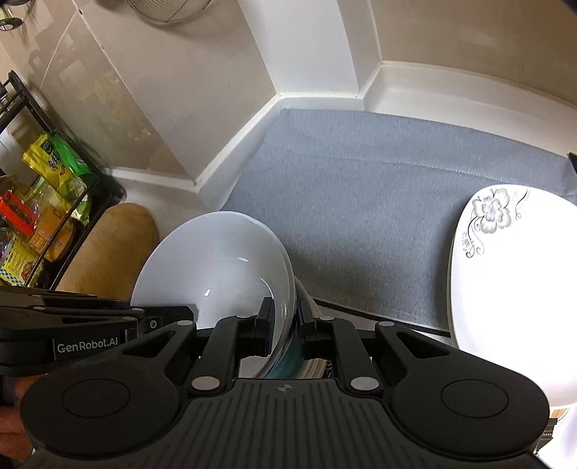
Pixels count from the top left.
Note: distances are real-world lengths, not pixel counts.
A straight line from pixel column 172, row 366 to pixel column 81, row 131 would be 0.536 m long.
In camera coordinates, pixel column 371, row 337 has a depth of 0.087 m.
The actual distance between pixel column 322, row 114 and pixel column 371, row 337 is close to 0.379 m.
